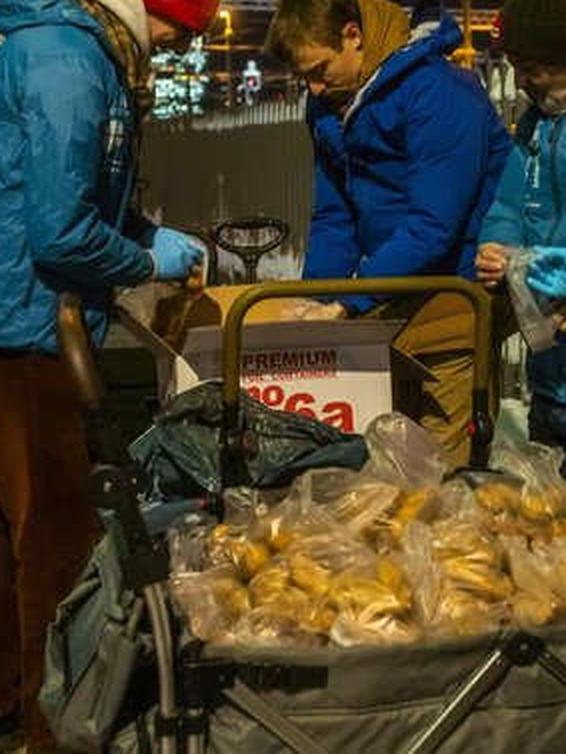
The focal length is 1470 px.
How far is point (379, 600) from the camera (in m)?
2.355
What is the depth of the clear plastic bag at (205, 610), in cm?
241.2
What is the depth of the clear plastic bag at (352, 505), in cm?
279.1
